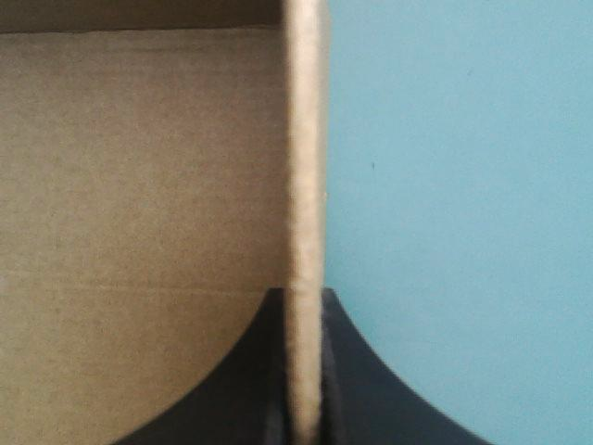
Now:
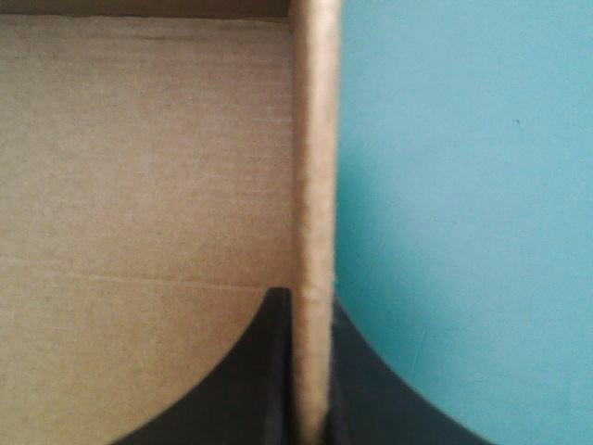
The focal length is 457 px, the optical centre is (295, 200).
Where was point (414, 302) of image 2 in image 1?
hidden
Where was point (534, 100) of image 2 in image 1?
[390, 149]
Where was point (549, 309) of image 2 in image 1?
[386, 328]
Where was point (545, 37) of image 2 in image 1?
[404, 97]
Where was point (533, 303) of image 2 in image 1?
[373, 322]
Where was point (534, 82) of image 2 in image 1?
[392, 133]
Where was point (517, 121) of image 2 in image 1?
[376, 165]
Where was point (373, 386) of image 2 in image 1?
on the gripper
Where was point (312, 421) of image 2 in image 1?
moved
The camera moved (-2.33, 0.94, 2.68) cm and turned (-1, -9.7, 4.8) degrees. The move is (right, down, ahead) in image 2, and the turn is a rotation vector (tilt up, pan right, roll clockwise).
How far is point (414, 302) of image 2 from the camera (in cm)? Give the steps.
In image 1: hidden, so can't triangulate
Estimated depth ≈ 24.6 cm
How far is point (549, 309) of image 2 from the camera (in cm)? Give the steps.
In image 1: (386, 328)
Lens distortion: small
With the camera's turn undone = (386, 328) rotated by (1, 9.7, -4.8) degrees = (480, 314)
Parallax in x = 480 - 549 = -69 px
Pixels from centre = 480 - 295 = 185 px
Depth = (focal length · move right - pixels from centre · move ahead) / parallax = (457 · (-2.33) - 185 · 2.68) / (-69) = (-1064.81 - 495.8) / (-69) = -1560.61 / (-69) = 22.6 cm
